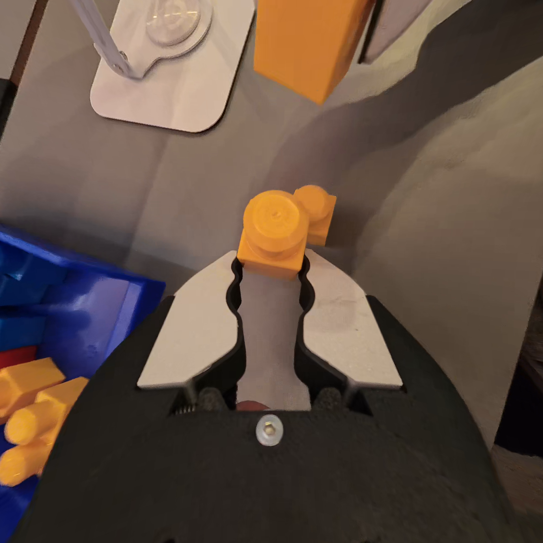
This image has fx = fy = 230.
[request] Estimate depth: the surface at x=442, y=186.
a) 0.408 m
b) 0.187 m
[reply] b) 0.187 m
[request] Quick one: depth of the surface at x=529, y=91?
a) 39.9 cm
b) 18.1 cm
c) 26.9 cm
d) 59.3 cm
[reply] b) 18.1 cm
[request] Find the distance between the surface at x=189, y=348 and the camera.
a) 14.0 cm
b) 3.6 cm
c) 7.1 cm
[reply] c) 7.1 cm
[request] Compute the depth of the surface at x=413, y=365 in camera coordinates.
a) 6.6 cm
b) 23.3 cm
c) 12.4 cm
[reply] a) 6.6 cm
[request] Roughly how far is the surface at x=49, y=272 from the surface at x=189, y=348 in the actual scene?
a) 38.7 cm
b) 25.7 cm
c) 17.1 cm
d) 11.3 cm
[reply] b) 25.7 cm
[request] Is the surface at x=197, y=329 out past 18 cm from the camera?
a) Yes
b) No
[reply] b) No
